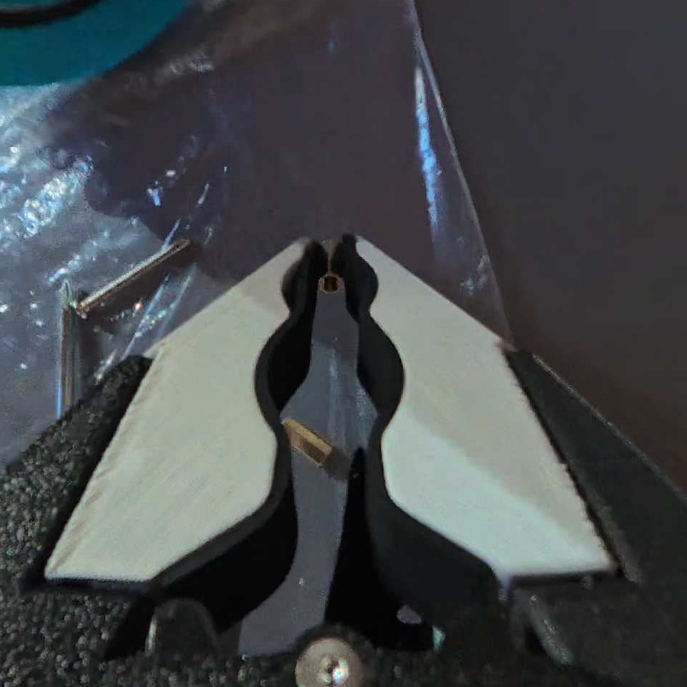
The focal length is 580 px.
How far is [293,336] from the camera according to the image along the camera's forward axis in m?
0.10

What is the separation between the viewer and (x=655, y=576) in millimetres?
66

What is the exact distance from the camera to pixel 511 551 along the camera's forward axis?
0.07 metres

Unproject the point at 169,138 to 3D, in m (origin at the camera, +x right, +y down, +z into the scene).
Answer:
(-0.052, -0.061, 0.167)

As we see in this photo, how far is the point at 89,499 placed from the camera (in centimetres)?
7.3

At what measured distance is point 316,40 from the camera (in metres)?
0.17

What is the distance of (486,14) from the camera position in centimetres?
16.3

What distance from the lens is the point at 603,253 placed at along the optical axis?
15.8cm

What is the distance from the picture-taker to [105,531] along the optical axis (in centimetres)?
6.9

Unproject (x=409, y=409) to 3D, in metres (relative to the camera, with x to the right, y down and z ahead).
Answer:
(0.009, 0.009, 0.086)

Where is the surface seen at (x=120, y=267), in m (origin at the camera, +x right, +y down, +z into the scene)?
(-0.065, -0.023, 0.166)

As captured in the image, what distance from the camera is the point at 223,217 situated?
16.5 cm

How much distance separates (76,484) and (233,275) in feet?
0.32
